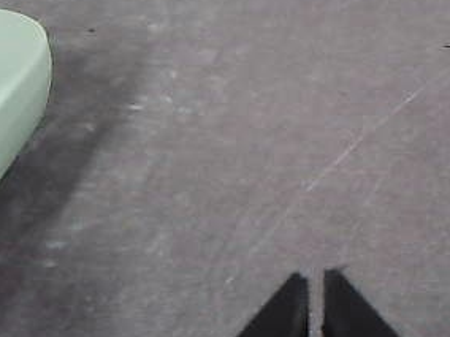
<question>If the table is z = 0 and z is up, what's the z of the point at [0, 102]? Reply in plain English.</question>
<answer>It's 55 millimeters up.</answer>
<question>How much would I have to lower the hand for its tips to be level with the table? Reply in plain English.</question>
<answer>The tips are 117 millimeters up.</answer>
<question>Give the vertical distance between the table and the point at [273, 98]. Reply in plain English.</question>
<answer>It's 0 millimeters up.</answer>
